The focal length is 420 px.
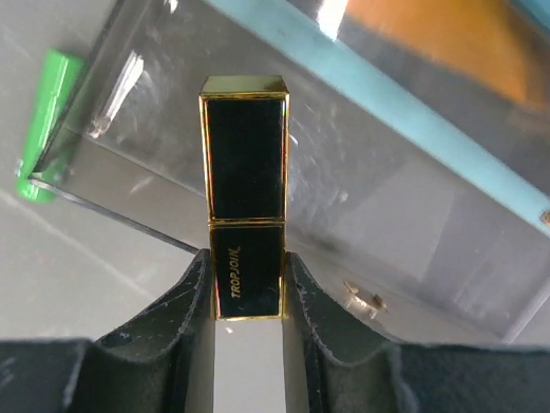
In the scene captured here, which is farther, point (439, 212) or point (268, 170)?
point (439, 212)

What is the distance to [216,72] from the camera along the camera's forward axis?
20.5 centimetres

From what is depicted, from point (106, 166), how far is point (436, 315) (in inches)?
9.34

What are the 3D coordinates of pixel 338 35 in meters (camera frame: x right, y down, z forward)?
(0.032, -0.087, 0.210)

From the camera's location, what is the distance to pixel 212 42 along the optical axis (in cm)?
20.0

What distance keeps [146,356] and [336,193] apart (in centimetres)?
19.3

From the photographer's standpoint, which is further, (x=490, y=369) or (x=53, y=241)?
(x=53, y=241)

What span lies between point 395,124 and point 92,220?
0.570 ft

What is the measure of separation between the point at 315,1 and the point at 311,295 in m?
0.158

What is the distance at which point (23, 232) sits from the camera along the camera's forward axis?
0.206 metres

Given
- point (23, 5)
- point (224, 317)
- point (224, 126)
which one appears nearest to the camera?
point (224, 126)

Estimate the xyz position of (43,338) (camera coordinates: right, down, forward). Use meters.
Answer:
(-0.130, 0.074, 0.227)

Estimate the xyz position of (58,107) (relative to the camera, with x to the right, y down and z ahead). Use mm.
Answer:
(-99, -45, 185)

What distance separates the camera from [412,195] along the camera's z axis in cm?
25.6

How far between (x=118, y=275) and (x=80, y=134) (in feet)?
0.258

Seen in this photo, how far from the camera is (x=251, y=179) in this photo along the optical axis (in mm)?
113

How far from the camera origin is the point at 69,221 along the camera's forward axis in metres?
0.210

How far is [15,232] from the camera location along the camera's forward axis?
20.5cm

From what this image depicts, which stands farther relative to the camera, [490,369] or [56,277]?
[56,277]

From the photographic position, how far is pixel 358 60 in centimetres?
21.7

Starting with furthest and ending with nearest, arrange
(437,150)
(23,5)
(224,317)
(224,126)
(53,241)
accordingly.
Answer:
(437,150) > (53,241) > (23,5) > (224,317) > (224,126)

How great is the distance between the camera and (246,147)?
4.24 inches

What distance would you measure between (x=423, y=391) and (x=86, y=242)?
8.41 inches
